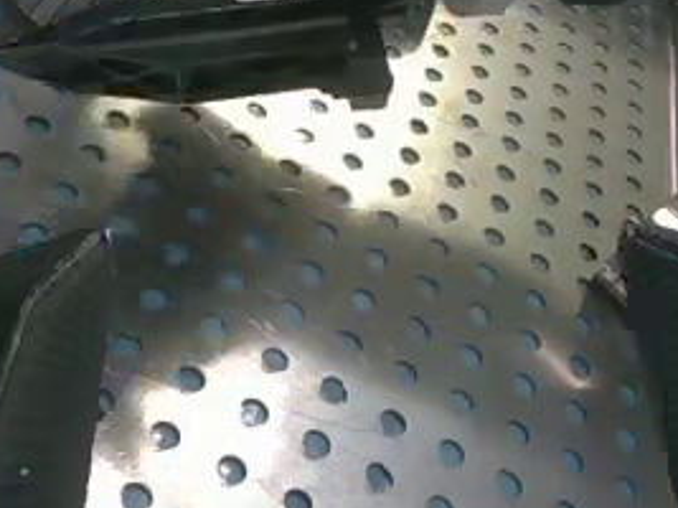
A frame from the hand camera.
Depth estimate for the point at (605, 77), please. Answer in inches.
14.7 inches
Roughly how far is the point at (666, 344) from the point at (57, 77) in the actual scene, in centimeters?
16.9 centimeters
